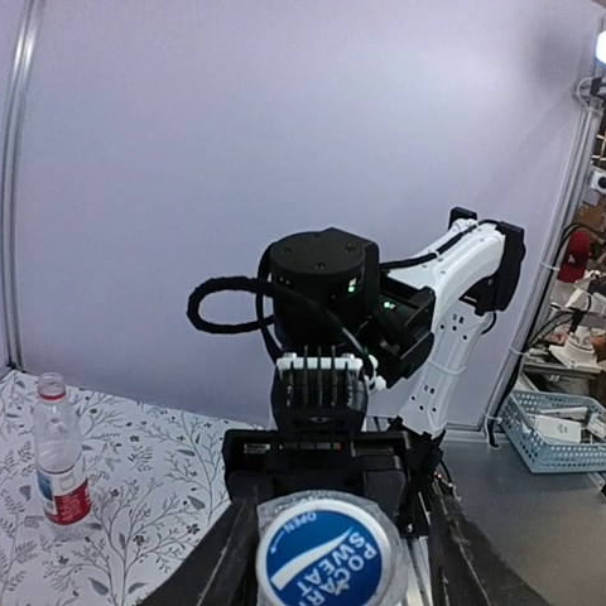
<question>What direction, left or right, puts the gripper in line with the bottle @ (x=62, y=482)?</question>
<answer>Left.</answer>
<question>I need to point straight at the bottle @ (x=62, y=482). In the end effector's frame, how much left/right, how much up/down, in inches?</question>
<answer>Left: 12.2 in and down: 10.2 in.</answer>
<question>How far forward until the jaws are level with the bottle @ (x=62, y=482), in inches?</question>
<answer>7.4 in.</answer>
